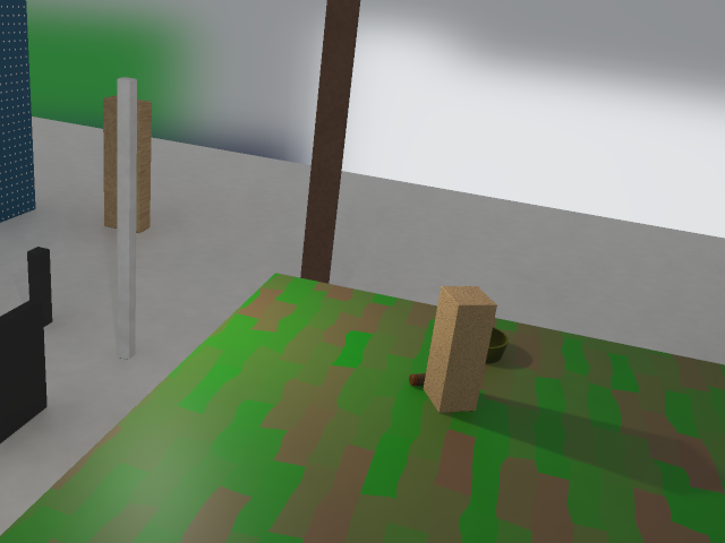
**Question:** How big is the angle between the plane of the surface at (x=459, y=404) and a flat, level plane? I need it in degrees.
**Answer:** About 90°

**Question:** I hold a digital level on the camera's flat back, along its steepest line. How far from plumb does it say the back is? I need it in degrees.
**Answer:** About 21°

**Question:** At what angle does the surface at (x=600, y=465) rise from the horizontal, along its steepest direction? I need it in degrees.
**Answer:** About 0°

